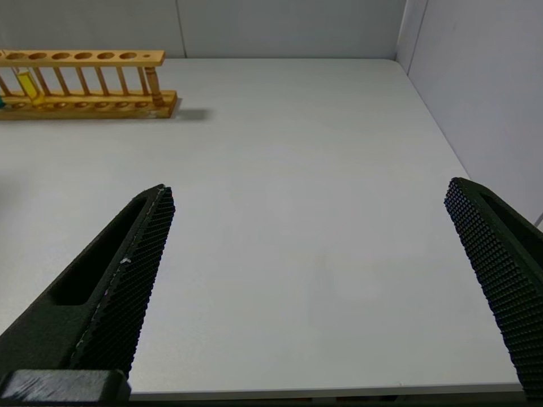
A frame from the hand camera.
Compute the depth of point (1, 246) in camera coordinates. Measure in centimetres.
Its depth is about 31.5 centimetres.

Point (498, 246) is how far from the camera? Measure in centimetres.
9.3 centimetres or so.

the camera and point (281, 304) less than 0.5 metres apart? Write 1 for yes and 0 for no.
1

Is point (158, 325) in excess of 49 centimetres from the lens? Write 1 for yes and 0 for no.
0

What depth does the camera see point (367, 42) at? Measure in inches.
Roughly 30.1 inches.

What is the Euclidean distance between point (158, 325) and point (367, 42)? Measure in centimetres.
approx 71.1 centimetres

